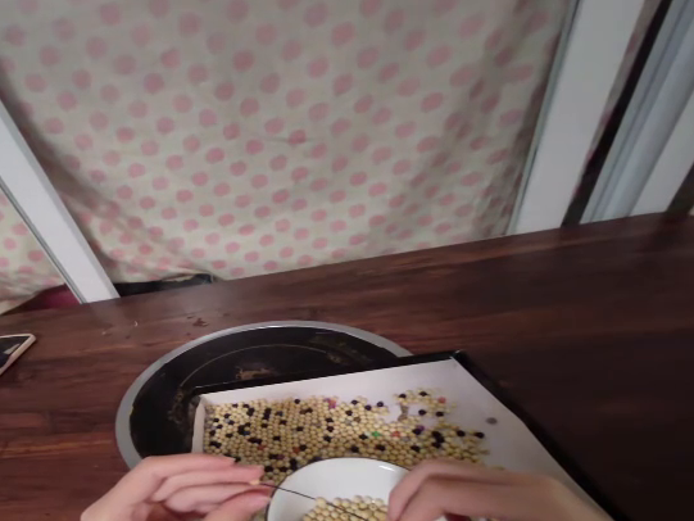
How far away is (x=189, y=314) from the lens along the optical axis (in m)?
0.560

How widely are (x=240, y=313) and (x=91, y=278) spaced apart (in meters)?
0.291

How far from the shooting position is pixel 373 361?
0.429 m

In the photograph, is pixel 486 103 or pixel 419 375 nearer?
pixel 419 375

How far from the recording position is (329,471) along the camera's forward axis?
240 millimetres

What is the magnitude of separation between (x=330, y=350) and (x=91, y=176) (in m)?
0.506

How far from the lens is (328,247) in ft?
2.532

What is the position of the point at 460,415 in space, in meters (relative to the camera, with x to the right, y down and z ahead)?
(0.093, 0.166, 0.345)

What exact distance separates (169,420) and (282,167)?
52.1 centimetres

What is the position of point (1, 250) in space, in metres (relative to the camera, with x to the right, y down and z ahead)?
(-0.576, -0.046, 0.588)

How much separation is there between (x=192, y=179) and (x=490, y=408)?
0.569 meters

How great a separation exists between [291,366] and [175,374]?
0.132m

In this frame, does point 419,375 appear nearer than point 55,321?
Yes

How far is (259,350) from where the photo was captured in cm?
45.1

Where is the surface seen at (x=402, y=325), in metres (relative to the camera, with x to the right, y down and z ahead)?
(0.062, 0.098, 0.494)

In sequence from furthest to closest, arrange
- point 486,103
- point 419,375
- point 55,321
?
1. point 486,103
2. point 55,321
3. point 419,375

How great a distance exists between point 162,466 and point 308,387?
0.768 feet

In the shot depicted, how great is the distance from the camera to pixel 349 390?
1.230ft

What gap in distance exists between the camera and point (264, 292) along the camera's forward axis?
612 mm

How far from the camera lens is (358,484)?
250 mm

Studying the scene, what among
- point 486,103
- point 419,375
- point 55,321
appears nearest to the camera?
point 419,375

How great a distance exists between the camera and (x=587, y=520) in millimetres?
167
